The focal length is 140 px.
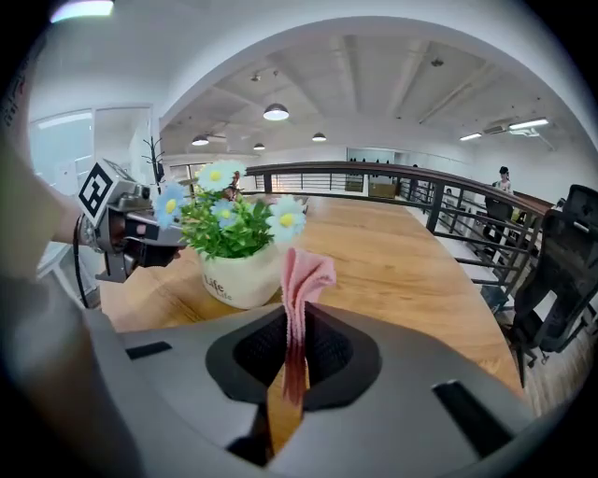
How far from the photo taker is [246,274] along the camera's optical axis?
156mm

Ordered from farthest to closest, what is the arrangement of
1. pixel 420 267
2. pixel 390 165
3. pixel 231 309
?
1. pixel 390 165
2. pixel 420 267
3. pixel 231 309

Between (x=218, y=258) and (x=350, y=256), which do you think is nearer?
(x=218, y=258)

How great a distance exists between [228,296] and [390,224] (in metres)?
0.500

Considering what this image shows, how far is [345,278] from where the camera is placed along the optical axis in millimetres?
224

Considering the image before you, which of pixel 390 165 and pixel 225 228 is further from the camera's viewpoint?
pixel 390 165

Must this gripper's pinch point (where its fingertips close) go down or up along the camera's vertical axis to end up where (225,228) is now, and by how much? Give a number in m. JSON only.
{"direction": "up", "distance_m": 0.060}

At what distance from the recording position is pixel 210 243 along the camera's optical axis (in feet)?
0.474

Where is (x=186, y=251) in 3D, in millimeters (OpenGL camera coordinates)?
(-282, -42, -295)

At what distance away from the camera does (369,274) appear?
230 mm

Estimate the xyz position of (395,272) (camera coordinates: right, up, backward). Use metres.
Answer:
(0.176, -0.069, -0.229)

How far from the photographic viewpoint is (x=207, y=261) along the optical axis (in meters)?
0.153

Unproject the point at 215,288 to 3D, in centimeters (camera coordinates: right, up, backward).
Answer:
(-11.2, -7.1, -16.5)

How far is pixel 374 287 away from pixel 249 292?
18.5 centimetres

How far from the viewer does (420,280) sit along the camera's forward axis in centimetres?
20.2

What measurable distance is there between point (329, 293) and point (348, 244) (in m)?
0.162

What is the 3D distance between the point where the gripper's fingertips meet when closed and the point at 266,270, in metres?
0.074

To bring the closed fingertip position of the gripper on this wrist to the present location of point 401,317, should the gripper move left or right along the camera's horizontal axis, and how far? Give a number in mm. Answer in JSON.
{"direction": "right", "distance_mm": 139}

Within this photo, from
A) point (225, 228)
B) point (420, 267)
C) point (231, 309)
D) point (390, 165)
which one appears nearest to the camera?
point (225, 228)

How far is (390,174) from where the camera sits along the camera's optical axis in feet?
2.386

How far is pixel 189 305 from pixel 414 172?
1070 mm

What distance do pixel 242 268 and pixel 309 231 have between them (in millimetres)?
258

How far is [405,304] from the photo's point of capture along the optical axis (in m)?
0.164

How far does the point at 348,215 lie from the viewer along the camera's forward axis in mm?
524

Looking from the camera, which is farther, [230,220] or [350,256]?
[350,256]

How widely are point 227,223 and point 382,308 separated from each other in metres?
0.222

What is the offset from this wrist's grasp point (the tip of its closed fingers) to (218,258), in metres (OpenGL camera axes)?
(-0.086, 0.026, -0.040)
